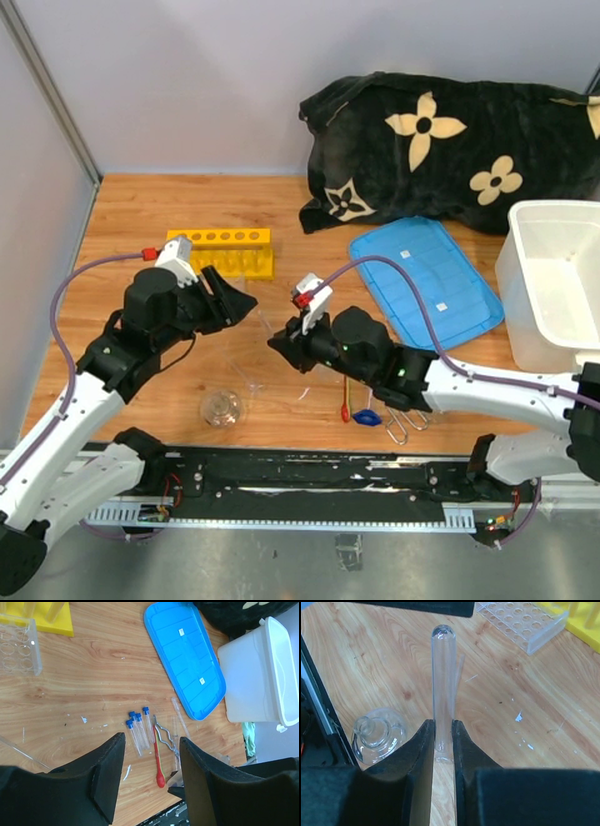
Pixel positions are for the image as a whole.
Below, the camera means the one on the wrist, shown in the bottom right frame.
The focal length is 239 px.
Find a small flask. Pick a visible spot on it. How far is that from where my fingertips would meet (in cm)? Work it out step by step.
Where the fingertips would meet: at (444, 727), depth ≈ 14.9 cm
Small flask: at (377, 734), depth ≈ 28.8 cm
Forward = object depth - fingertip depth = 28.8 - 14.9 = 13.9 cm
Right of the fingertips ≈ -8.7 cm
Down from the fingertips ≈ 2.7 cm
Distance = √(forward² + right² + down²) = √(13.9² + (-8.7)² + 2.7²) = 16.6 cm
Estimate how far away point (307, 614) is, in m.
0.52
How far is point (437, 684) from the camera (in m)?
0.13
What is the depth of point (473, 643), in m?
0.39
